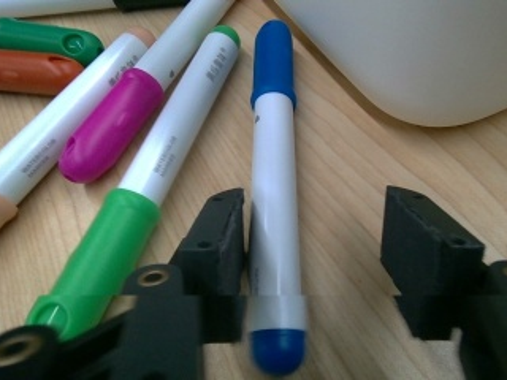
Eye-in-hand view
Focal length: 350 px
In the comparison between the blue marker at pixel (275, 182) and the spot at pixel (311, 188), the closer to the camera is the blue marker at pixel (275, 182).
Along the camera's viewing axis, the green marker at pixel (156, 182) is eleven centimetres out.
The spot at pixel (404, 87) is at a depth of eleven centimetres.
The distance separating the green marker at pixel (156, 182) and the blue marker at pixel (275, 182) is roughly four centimetres.
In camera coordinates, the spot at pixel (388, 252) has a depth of nine centimetres.
